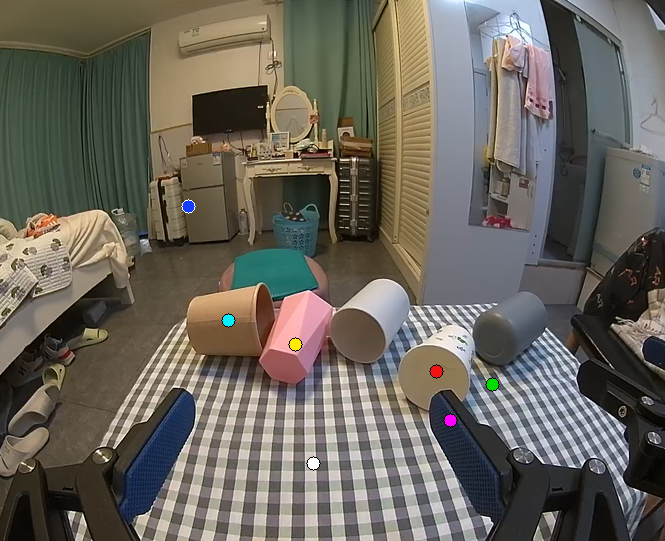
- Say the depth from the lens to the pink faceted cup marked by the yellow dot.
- About 292 millimetres.
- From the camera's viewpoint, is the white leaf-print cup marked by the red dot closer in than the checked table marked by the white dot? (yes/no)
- No.
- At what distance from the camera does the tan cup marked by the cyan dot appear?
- About 305 millimetres.
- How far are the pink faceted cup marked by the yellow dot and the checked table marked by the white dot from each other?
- About 119 millimetres.
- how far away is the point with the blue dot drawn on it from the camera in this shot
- About 2444 millimetres.
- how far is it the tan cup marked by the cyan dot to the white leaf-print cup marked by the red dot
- About 214 millimetres.
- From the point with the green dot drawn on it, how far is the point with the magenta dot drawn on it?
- About 262 millimetres.
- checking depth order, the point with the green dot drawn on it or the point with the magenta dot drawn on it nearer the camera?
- The point with the magenta dot drawn on it.
